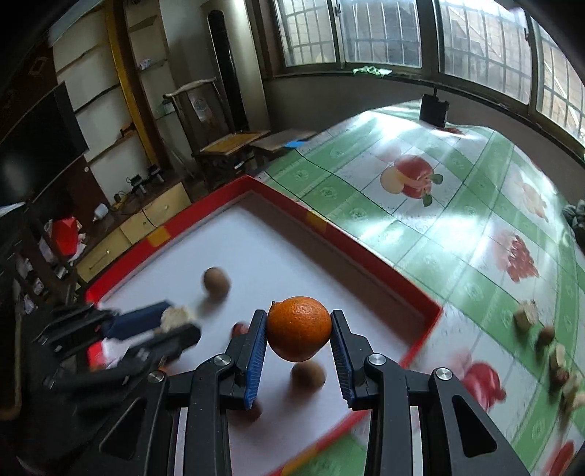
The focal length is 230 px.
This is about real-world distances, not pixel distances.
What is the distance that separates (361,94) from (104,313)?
61.00 inches

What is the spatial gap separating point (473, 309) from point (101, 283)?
40.1 centimetres

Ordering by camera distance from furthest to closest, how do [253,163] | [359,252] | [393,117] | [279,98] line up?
1. [279,98]
2. [253,163]
3. [393,117]
4. [359,252]

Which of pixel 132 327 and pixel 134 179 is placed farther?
pixel 134 179

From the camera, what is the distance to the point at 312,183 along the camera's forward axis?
0.282 m

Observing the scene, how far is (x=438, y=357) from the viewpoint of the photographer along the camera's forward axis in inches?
5.32

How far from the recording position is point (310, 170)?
29.4 cm

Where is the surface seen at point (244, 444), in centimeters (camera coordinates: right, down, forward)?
(-3.4, 12.5, 11.3)

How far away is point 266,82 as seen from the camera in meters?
1.496

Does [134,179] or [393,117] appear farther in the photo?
[134,179]

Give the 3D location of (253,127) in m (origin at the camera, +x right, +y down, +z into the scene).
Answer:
(-0.333, -1.072, 1.582)

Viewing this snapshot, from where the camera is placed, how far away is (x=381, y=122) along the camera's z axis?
0.318 meters

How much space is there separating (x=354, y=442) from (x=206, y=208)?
279 millimetres

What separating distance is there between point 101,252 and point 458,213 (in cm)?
189.0

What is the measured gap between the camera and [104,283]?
0.204 metres

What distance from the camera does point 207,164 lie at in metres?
1.452

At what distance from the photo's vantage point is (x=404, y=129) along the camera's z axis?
0.300 m

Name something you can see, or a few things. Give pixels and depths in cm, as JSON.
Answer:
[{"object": "green fruit-print tablecloth", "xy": [457, 205], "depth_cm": 23.6}]
